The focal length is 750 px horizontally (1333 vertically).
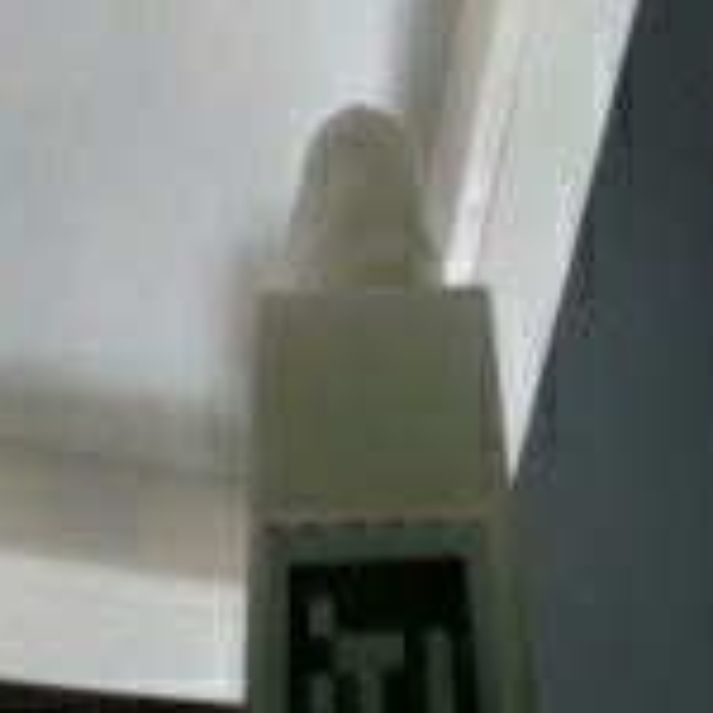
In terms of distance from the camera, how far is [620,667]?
0.260 m

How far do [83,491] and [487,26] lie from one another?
5.04 inches

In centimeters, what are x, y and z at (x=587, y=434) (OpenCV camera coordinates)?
(6.8, 1.3, 22.5)

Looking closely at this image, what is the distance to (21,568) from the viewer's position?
192mm

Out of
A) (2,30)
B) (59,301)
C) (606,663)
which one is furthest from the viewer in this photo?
(606,663)

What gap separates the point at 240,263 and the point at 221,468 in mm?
37

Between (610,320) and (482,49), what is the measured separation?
0.073m

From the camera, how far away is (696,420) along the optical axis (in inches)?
8.96

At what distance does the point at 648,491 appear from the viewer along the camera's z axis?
235 millimetres

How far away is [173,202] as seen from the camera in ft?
0.608

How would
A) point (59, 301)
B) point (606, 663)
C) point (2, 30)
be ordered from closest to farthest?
point (2, 30)
point (59, 301)
point (606, 663)

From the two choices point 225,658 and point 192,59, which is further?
point 225,658

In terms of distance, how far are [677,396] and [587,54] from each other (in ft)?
0.292

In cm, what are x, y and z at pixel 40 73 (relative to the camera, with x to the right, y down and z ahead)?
(-7.2, -3.6, 17.1)

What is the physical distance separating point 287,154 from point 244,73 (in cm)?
1.5

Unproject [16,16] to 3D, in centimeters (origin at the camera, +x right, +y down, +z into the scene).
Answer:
(-7.5, -4.2, 16.6)

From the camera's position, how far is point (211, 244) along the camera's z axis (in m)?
0.190

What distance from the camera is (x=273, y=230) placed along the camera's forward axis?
0.190 metres

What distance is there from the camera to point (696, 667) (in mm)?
264

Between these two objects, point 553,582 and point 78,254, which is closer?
point 78,254

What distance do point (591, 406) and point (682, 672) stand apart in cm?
8.2

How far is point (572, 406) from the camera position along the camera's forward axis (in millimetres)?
221

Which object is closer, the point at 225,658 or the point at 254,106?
the point at 254,106
